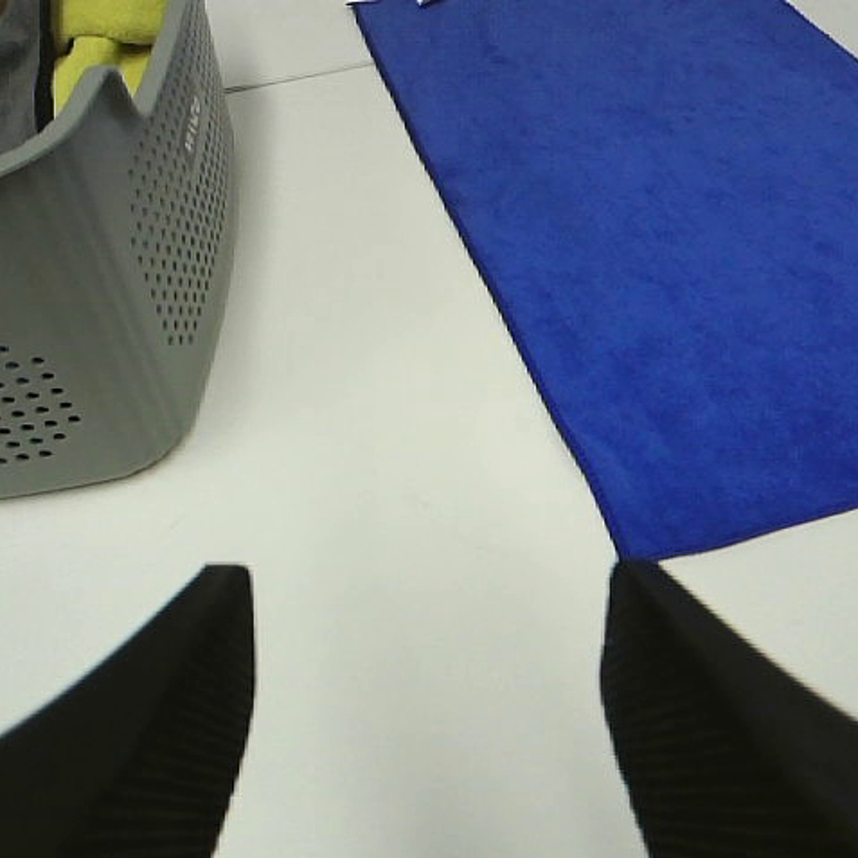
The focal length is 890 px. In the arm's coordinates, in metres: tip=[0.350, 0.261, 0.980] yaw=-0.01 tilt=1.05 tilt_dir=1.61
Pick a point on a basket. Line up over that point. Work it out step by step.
Basket: pixel (60, 268)
Spot straight below the gripper: below the image
Error right in the image ≈ -0.145 m
Error up in the image ≈ 0.199 m
Image right, in the arm's axes = (cos(yaw), sin(yaw)) = (cos(-0.01), sin(-0.01)) = (1.000, -0.010)
Image up, in the arm's axes = (-sin(yaw), cos(yaw)) = (0.010, 1.000)
Move = error right × image right + error up × image up = -0.145 × (1.000, -0.010) + 0.199 × (0.010, 1.000) = (-0.143, 0.200) m
Target = tip + move = (0.350, 0.261) + (-0.143, 0.200) = (0.207, 0.461) m
Distance to move = √((-0.143)² + 0.200²) = 0.246 m
Lined up before moving (within 0.02 m)? 0.246 ≥ 0.02, so no
